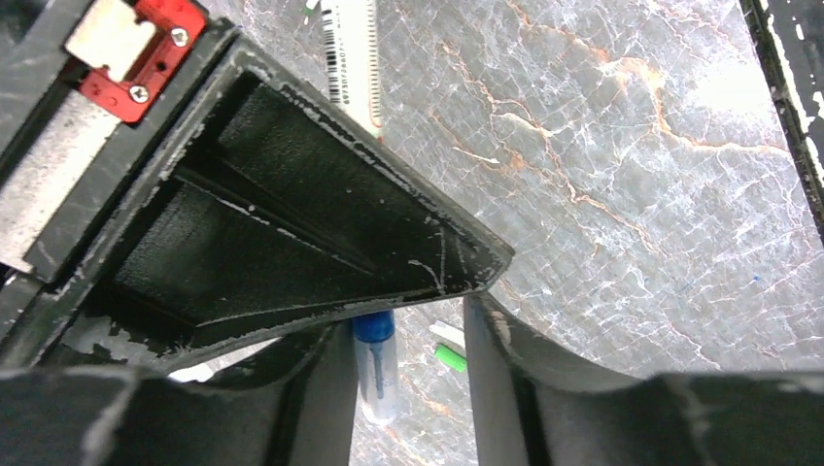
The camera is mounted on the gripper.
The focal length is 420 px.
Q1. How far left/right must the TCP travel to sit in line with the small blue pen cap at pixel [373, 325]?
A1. Left: 11mm

